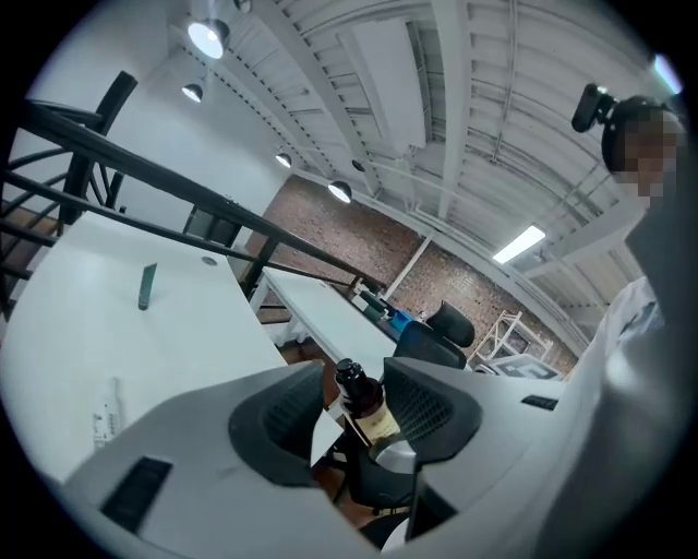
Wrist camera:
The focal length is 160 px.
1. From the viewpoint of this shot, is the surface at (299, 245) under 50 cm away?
No
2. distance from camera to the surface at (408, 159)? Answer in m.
The depth is 2.091 m.
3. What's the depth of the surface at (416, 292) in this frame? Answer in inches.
Maybe 136.7 in.
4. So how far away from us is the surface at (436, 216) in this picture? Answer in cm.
337.1 cm, roughly.
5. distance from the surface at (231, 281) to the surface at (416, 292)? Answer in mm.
I'd say 3481 mm.
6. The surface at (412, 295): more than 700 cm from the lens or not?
No
